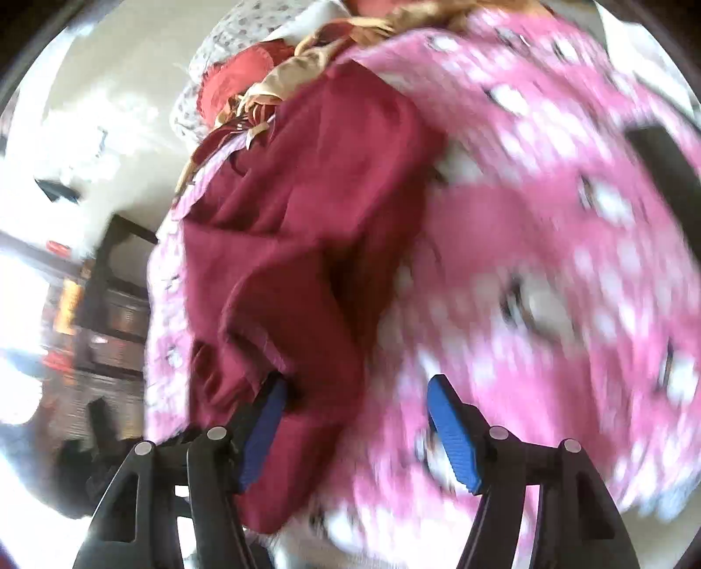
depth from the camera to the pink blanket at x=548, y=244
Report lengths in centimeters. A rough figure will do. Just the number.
13
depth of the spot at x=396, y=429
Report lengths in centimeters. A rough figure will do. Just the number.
16
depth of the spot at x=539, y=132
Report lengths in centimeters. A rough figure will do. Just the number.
14
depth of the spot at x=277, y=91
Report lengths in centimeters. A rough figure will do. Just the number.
31
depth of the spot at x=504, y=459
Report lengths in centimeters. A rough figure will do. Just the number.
6
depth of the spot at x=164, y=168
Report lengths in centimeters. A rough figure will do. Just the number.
109
